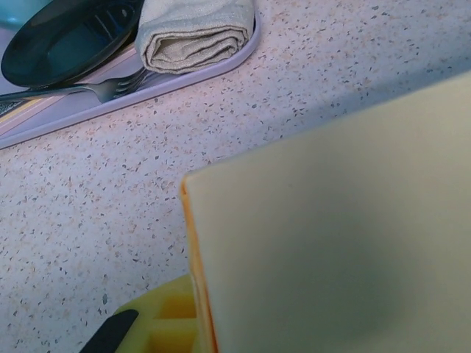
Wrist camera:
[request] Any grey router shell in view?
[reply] No.
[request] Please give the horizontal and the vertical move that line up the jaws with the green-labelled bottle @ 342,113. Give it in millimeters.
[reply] Not visible.
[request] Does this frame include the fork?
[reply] Yes.
